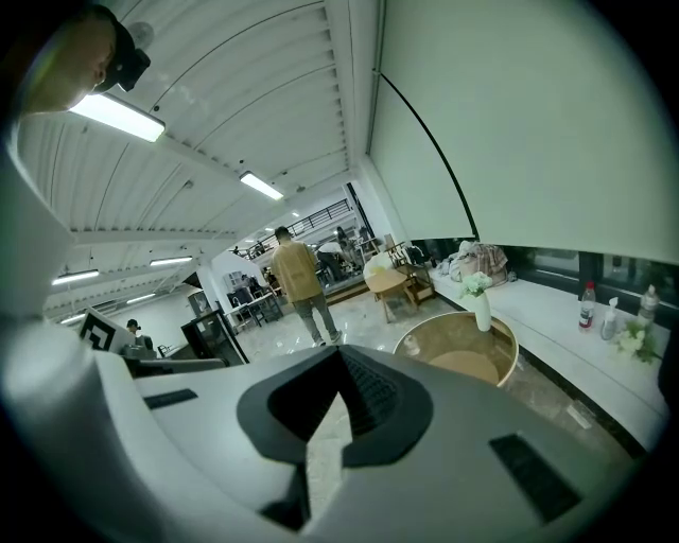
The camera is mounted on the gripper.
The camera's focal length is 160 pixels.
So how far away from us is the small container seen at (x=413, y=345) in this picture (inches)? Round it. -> approx. 28 inches
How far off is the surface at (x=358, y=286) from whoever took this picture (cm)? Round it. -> approx. 392 centimeters
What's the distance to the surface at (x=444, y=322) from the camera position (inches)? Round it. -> approx. 35 inches
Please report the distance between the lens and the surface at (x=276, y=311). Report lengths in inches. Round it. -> approx. 179 inches
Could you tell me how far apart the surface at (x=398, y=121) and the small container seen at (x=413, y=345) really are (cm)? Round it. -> approx. 202 centimeters
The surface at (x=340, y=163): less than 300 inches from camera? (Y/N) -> Y
